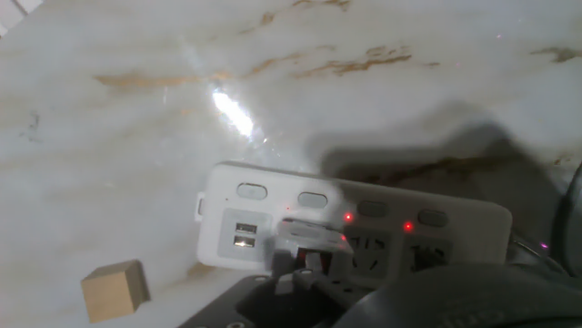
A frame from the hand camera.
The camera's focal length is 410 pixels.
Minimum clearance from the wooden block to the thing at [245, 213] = 0.048 m
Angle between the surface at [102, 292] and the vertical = 88°
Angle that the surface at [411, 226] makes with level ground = 1°
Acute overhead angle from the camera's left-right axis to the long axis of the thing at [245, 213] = 9°
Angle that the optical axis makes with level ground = 86°
